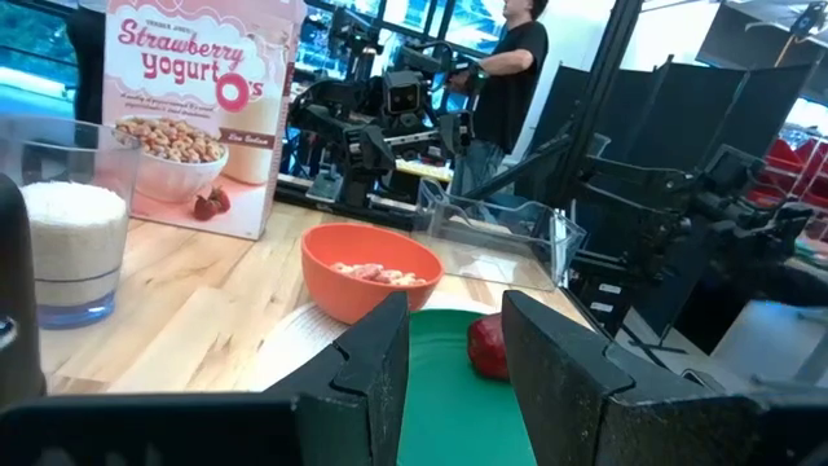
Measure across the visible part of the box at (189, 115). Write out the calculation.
Physical span: about 20.7 cm
Opposite edges: (104, 112), (284, 120)
Apparent span = sqrt((284 - 104)^2 + (120 - 112)^2) = 180 px
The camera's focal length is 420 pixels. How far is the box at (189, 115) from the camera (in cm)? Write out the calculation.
Distance = focal length * physical span / apparent span = 420 * 20.7 / 180 = 48.3 cm
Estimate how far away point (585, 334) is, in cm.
7.8
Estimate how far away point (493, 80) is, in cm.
233.9
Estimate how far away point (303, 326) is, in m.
0.414
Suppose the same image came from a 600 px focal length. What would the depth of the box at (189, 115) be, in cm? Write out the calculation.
Distance = focal length * physical span / apparent span = 600 * 20.7 / 180 = 69.0 cm
